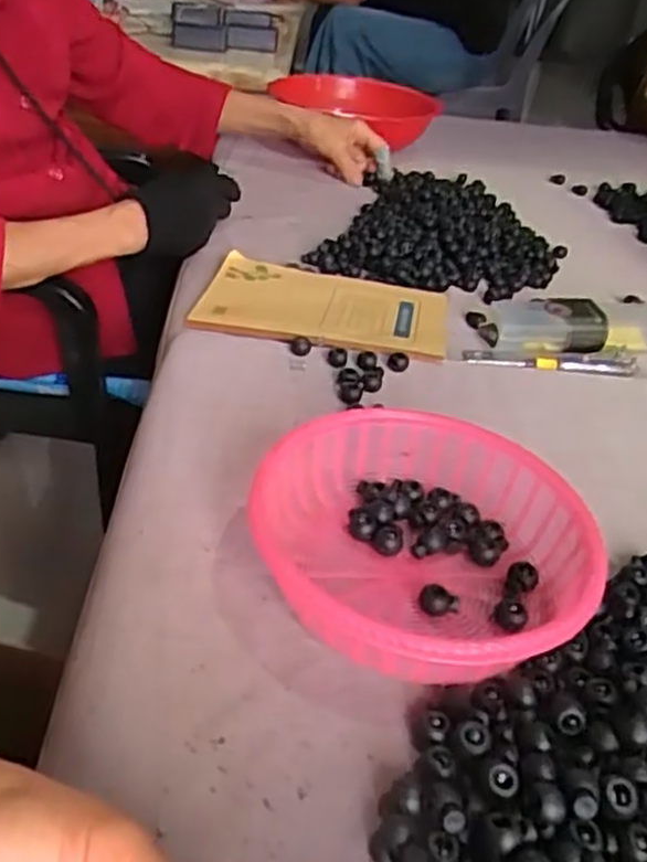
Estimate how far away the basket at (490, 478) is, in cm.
40.5
